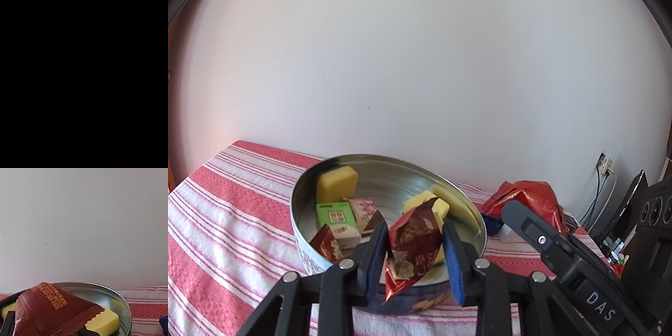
* **depth to the round blue cookie tin located at (124, 310):** 27.4 cm.
* **nearer the camera, the spot at (147, 270) or the spot at (108, 311):** The spot at (108, 311).
* **the spot at (72, 229) observed depth:** 43.6 cm.
* **3D dist the spot at (152, 259) to the round blue cookie tin located at (124, 310):** 18.6 cm.
* **nearer to lens (the spot at (131, 183) / the spot at (134, 279)):** The spot at (131, 183).
* **depth to the spot at (152, 259):** 41.3 cm.
